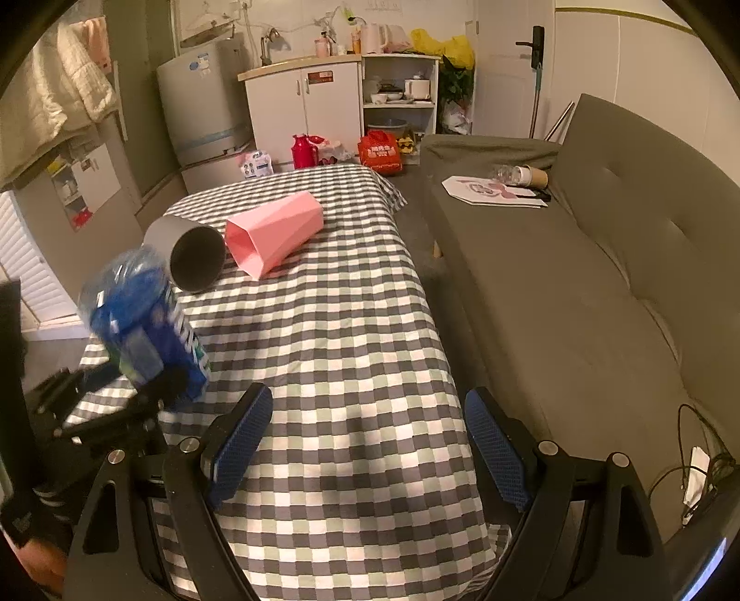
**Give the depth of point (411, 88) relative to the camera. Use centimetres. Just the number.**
146.5

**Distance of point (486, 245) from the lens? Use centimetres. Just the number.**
63.5

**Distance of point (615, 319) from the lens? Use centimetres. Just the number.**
46.7

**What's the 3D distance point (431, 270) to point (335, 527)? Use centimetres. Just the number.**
101.7

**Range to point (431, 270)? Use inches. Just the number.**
42.3

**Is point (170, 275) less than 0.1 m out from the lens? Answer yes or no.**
no

